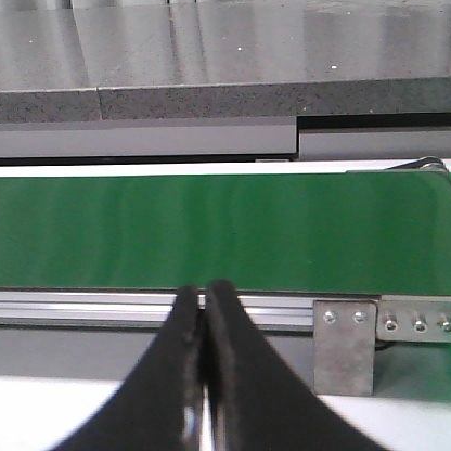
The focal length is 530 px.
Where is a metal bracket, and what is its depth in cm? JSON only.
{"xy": [344, 323], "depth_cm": 27.8}
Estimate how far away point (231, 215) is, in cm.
35.8
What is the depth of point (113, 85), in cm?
55.4
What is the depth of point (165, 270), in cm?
31.1
